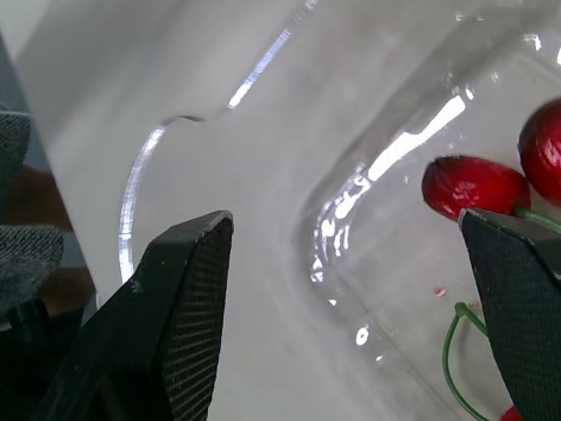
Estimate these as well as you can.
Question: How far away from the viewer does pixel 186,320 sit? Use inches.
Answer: 2.7

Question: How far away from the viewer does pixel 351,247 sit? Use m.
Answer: 0.178

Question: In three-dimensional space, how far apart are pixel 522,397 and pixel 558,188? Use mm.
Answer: 70

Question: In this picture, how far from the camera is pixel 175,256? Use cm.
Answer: 7.5

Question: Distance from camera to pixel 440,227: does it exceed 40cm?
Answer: No.

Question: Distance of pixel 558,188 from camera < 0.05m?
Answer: No.

